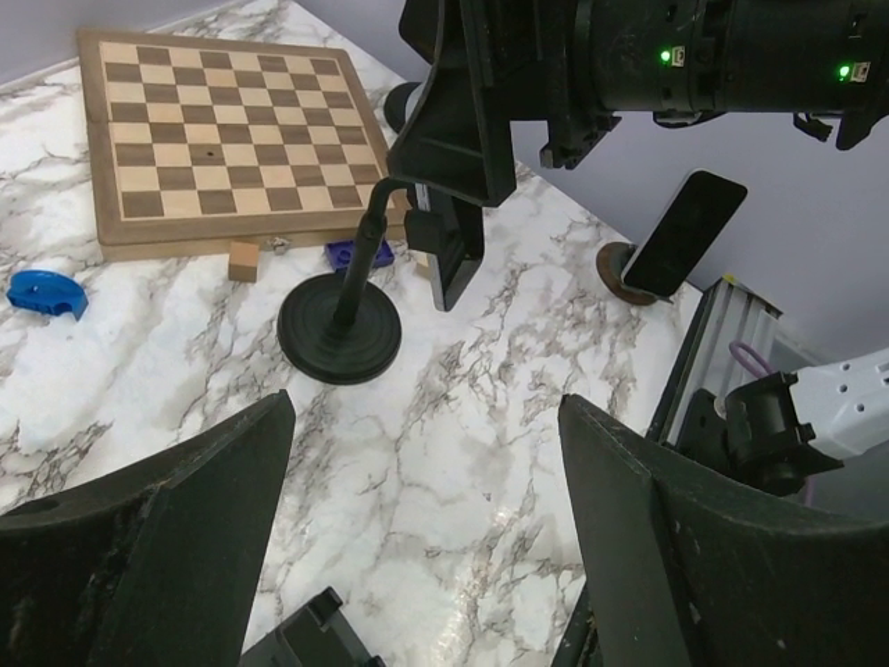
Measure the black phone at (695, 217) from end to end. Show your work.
True size ≈ 14.2 cm
Endpoints: (644, 289), (723, 178)
Apparent size = √((723 − 644)² + (289 − 178)²) = 136 px
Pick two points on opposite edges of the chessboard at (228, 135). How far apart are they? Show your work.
True size ≈ 29.0 cm
Endpoints: (89, 146), (378, 124)
Apparent size = √((378 − 89)² + (146 − 124)²) = 290 px
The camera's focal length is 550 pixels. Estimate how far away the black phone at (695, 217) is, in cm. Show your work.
Distance = focal length × true size ÷ apparent size = 550 × 14.2 ÷ 136 = 57.4 cm
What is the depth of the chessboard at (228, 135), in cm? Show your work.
Distance = focal length × true size ÷ apparent size = 550 × 29.0 ÷ 290 = 55.0 cm
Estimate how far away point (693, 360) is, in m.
0.635
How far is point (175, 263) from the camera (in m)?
0.483
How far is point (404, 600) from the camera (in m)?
0.405
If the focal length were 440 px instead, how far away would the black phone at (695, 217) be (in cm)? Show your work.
Distance = focal length × true size ÷ apparent size = 440 × 14.2 ÷ 136 = 45.9 cm
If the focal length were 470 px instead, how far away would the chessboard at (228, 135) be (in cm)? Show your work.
Distance = focal length × true size ÷ apparent size = 470 × 29.0 ÷ 290 = 47.0 cm
